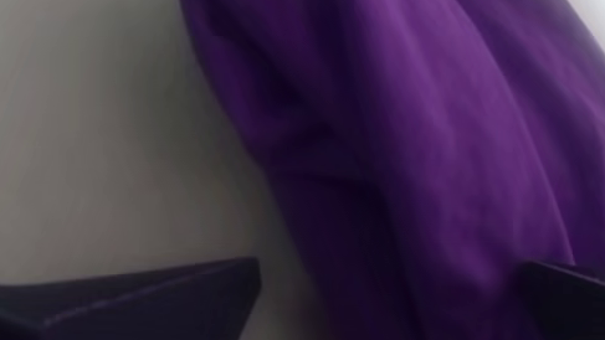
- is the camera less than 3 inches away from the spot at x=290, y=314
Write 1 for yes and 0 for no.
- 0
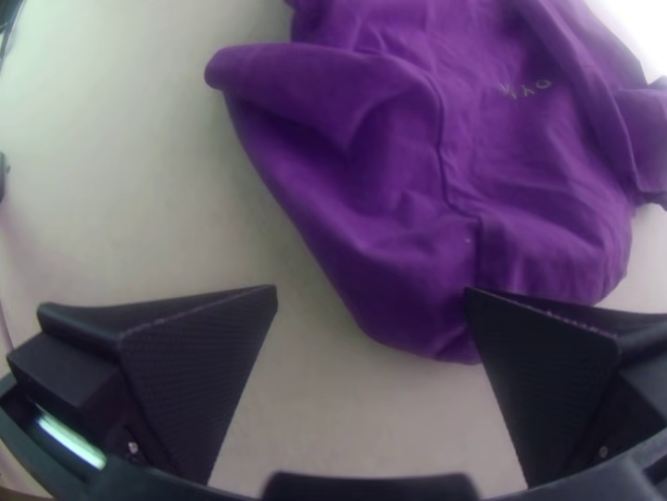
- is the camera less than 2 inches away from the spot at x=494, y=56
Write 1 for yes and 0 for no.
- 0
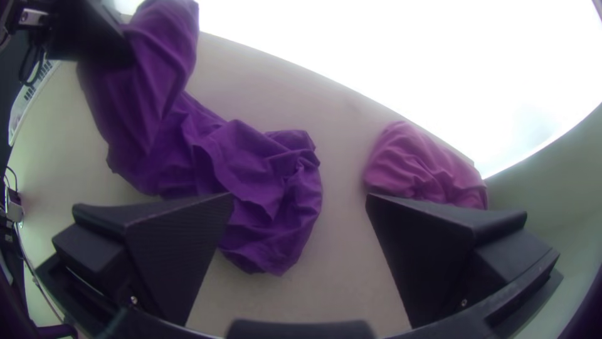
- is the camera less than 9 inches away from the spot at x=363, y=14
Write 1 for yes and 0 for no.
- 0
